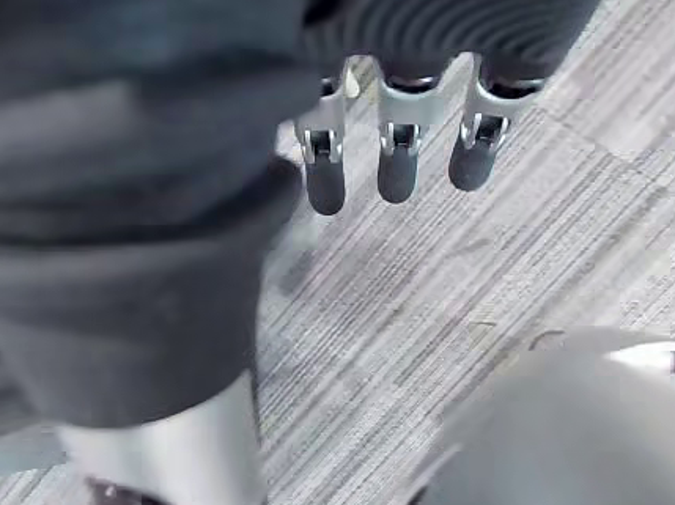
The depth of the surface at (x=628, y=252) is 513mm.
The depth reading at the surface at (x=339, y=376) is 653mm.
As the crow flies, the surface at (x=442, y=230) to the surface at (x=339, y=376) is 243mm.
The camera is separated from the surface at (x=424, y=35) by 85mm.
